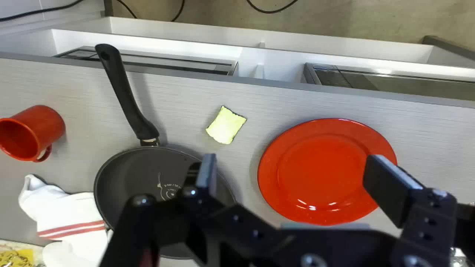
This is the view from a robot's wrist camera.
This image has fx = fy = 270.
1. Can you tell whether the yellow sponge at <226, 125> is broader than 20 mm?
yes
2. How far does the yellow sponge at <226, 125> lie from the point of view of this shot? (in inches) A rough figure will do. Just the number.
20
